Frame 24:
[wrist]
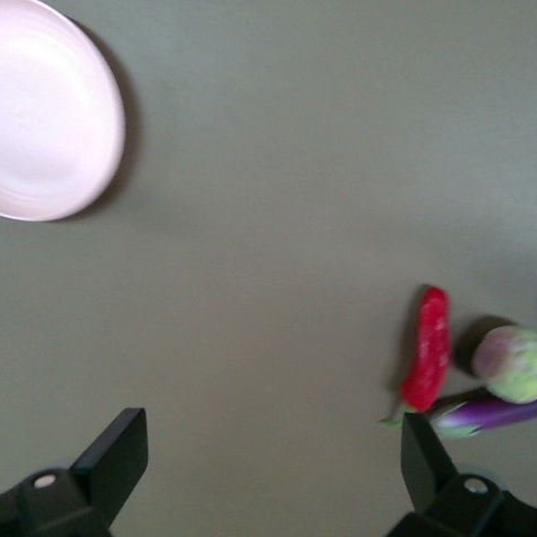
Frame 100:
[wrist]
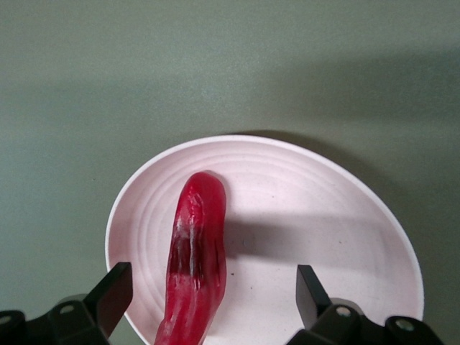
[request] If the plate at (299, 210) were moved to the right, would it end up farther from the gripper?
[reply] yes
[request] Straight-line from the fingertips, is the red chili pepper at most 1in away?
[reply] yes
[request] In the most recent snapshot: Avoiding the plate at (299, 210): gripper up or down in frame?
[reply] down
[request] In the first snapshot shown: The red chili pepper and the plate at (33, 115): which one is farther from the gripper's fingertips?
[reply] the plate
